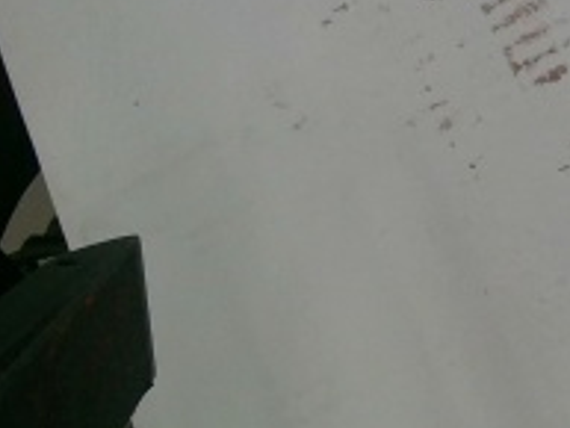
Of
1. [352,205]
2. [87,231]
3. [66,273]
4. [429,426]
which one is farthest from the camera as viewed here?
[87,231]

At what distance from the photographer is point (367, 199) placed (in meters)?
0.293

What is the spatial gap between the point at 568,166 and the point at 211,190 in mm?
165

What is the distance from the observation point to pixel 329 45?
1.007ft

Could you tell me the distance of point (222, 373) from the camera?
0.295 metres

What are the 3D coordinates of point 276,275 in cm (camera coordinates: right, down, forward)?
(-0.3, 2.8, 29.6)

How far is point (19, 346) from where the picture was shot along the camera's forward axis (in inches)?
2.71

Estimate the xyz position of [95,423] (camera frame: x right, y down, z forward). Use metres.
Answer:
(-0.023, 0.026, 0.082)

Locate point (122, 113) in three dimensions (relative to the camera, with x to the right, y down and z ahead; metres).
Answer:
(-0.076, -0.048, 0.323)

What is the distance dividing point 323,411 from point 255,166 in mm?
116

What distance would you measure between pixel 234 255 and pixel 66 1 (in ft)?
0.509

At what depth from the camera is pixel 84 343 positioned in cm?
7.9

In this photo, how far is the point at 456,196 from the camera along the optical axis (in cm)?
28.5

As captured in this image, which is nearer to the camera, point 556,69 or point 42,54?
point 556,69

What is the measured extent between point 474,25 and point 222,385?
0.665 feet

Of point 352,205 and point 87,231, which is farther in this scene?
point 87,231

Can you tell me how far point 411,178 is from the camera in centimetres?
29.0

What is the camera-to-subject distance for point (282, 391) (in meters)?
0.288

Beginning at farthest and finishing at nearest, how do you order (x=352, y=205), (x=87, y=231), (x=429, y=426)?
1. (x=87, y=231)
2. (x=352, y=205)
3. (x=429, y=426)

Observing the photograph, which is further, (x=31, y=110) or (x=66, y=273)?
(x=31, y=110)

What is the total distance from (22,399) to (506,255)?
24.4 cm

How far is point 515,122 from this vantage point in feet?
0.931

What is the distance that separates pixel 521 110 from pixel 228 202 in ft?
0.465
